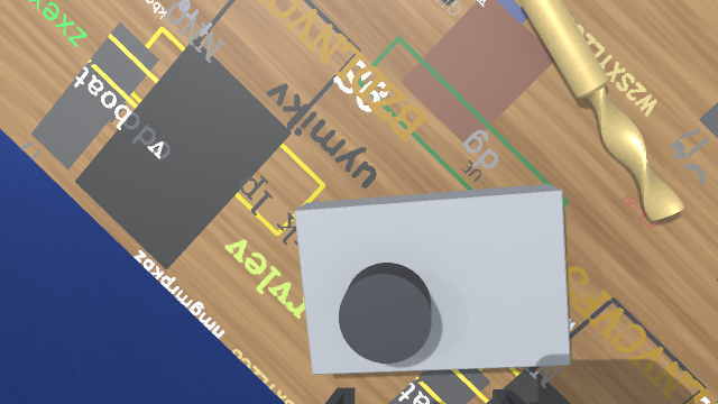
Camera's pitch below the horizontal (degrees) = 79 degrees
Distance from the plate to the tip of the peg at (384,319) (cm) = 1.4 centimeters
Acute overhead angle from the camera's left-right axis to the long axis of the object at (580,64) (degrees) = 58 degrees
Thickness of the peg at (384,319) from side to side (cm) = 2.8 centimeters
